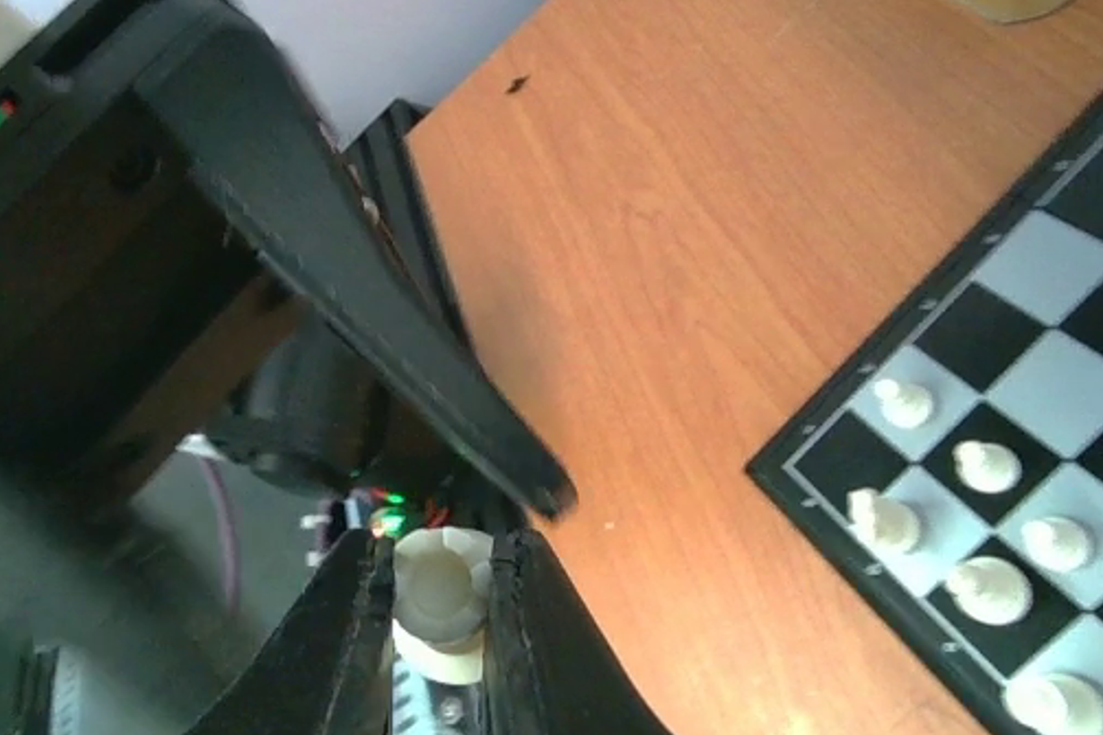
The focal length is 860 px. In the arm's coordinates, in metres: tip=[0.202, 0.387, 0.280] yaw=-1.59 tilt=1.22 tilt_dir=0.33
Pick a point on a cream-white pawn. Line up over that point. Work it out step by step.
Cream-white pawn: at (1062, 705)
Where the gripper would land: (459, 567)
Offset right in the image ≈ 0.008 m
Offset up in the image ≈ 0.007 m (measured in the arm's xy plane; from this camera angle, the point appears below the landing spot)
Image right, in the arm's axes = (cos(yaw), sin(yaw)) = (cos(-1.59), sin(-1.59)) = (-0.019, -1.000)
Image up, in the arm's axes = (-sin(yaw), cos(yaw)) = (1.000, -0.019)
Move = offset right × image right + offset up × image up = 0.008 × (-0.019, -1.000) + 0.007 × (1.000, -0.019) = (0.007, -0.008) m
New position = tip + move = (0.202, 0.387) + (0.007, -0.008) = (0.209, 0.379) m
Length of the move = √(0.007² + (-0.008)²) = 0.011 m
Lined up before moving (within 0.02 m)? 0.011 < 0.02, so yes
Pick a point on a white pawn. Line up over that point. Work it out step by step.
White pawn: at (906, 406)
Where the gripper would land: (459, 567)
Offset right in the image ≈ -0.006 m (measured in the arm's xy plane; from this camera angle, the point appears right of the landing spot)
Offset up in the image ≈ 0.102 m
Image right, in the arm's axes = (cos(yaw), sin(yaw)) = (cos(-1.59), sin(-1.59)) = (-0.019, -1.000)
Image up, in the arm's axes = (-sin(yaw), cos(yaw)) = (1.000, -0.019)
Move = offset right × image right + offset up × image up = -0.006 × (-0.019, -1.000) + 0.102 × (1.000, -0.019) = (0.102, 0.004) m
New position = tip + move = (0.202, 0.387) + (0.102, 0.004) = (0.304, 0.391) m
Length of the move = √(0.102² + 0.004²) = 0.102 m
Lined up before moving (within 0.02 m)? 0.102 ≥ 0.02, so no
